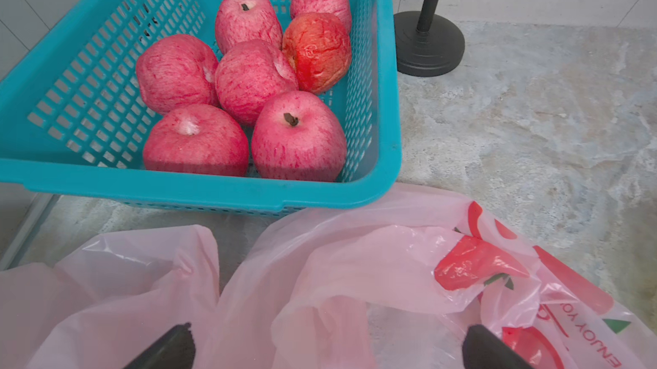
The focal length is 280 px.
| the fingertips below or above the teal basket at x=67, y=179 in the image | below |
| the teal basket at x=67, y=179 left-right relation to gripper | left |
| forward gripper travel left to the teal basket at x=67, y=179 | 7.1 cm |
